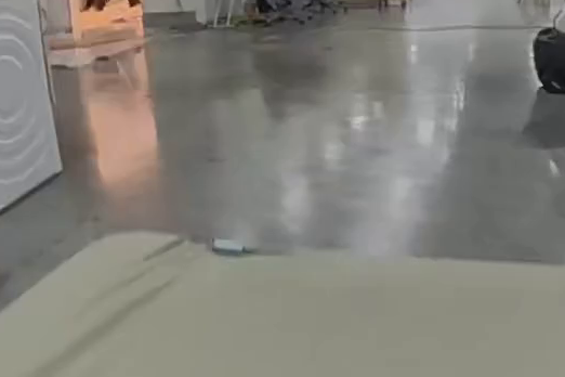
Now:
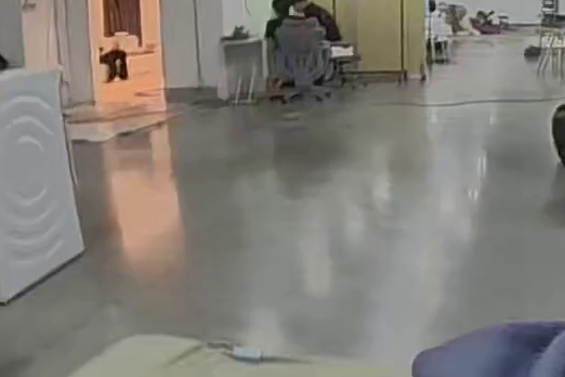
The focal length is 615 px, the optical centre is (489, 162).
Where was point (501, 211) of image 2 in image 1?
[480, 133]
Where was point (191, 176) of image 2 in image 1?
[168, 98]
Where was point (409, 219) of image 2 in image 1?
[387, 139]
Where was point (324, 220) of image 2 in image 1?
[301, 139]
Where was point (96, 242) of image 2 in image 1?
[74, 162]
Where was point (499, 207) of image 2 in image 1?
[478, 129]
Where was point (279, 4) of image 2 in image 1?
out of view
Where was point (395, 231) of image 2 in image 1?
[373, 150]
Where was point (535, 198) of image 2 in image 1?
[514, 121]
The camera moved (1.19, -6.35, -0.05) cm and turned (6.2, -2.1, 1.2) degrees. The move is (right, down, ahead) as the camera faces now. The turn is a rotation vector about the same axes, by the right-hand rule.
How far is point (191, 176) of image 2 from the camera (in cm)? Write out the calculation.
Same point in image 1: (168, 98)
Lens distortion: too large to triangulate
Depth: about 372.4 cm
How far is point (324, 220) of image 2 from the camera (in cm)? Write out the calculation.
Same point in image 1: (301, 139)
Lens distortion: too large to triangulate
Depth: about 298.5 cm
